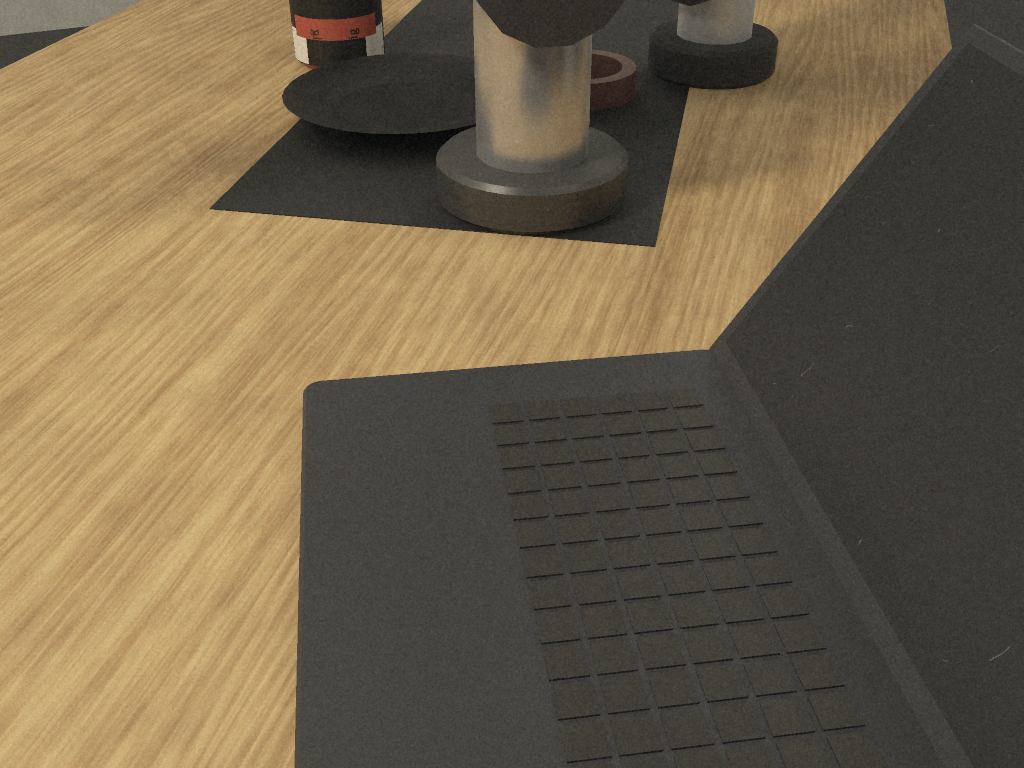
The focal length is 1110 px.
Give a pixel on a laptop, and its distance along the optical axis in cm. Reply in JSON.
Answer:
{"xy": [707, 507], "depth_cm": 51.1}

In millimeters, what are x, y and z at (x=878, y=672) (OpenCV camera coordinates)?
(141, 111, 430)

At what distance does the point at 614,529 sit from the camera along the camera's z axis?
1.636 ft

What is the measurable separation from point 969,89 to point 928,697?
0.29m

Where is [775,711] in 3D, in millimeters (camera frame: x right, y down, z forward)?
(98, 122, 413)

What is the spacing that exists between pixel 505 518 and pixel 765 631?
0.13 metres

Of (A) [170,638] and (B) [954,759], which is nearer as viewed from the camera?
(B) [954,759]

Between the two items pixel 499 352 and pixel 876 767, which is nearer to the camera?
pixel 876 767

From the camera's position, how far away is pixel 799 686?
42.4 cm

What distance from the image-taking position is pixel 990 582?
1.337 feet

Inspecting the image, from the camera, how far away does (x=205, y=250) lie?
2.496ft

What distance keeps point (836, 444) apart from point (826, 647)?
0.342ft

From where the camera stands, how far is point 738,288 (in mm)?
712

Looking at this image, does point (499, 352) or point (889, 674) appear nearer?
point (889, 674)

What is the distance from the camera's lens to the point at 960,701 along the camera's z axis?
1.306 feet

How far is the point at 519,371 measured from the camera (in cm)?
61.0

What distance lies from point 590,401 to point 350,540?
0.15 meters

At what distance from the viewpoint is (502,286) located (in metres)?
0.72
